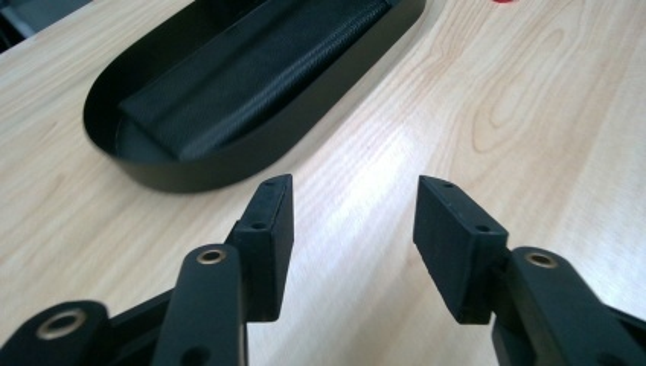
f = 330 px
Seen from the camera, the spot at x=474, y=54 lies further off than the spot at x=433, y=206 by about 13.6 cm.
Checking the spot at x=113, y=310 against the spot at x=393, y=34, the farther from the camera turns out to be the spot at x=393, y=34.
In camera coordinates, the black oval tray @ x=229, y=153 has a depth of 17.5 cm.
